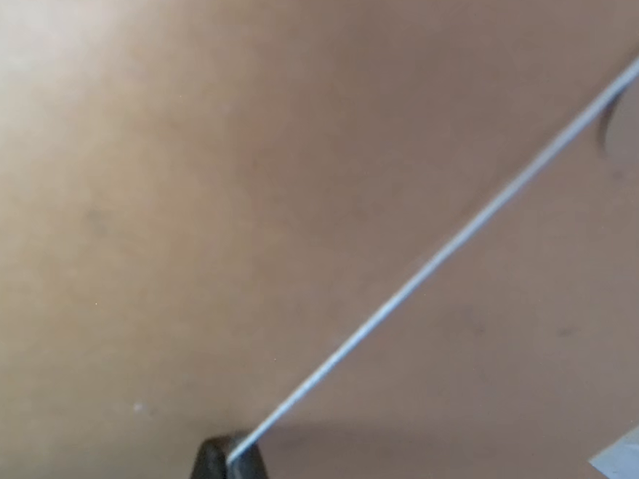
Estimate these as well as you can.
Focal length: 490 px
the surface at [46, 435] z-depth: 7.7 cm
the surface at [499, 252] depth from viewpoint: 8.3 cm
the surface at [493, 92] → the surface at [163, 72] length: 4.0 cm
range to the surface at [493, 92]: 6.3 cm
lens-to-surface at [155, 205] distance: 5.7 cm
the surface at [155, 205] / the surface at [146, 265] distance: 0.9 cm
